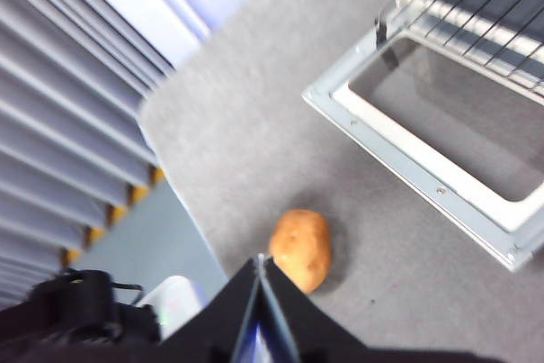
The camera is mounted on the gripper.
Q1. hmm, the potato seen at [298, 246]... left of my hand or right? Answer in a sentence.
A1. To reach the potato seen at [298, 246], the hand has to go right.

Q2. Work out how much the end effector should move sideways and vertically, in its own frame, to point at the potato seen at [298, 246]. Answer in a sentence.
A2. In the tool frame, pointing the fingers straight at the potato seen at [298, 246] calls for a shift of 0.036 metres right and 0.125 metres down.

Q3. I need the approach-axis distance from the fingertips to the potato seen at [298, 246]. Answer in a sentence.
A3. Only counting the approach direction, the potato seen at [298, 246] is forward of the fingertip plane by 0.235 metres.

